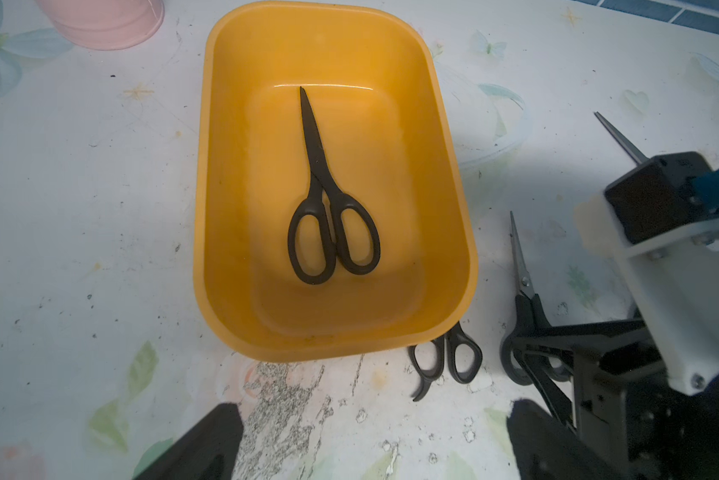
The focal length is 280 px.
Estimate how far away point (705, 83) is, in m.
0.39
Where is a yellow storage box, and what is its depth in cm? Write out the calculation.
Pixel: (201, 182)
Opposite edges: (197, 180), (462, 185)
Size in the image = sqrt((462 - 197)**2 + (185 - 180)**2) = 265 px
Actual size ~ 16.3 cm
Distance = focal length * actual size / size in the image = 280 * 16.3 / 265 = 17.2 cm
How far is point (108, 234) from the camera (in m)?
0.21
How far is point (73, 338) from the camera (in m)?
0.19
